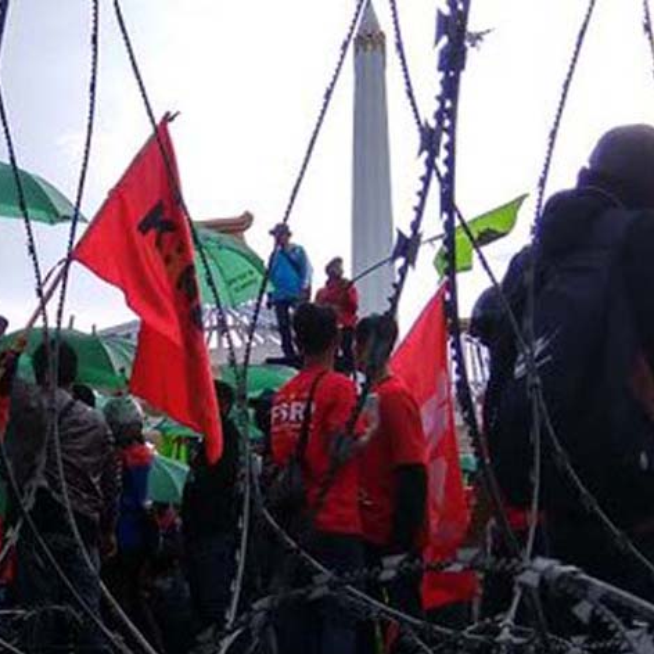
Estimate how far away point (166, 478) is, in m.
9.234
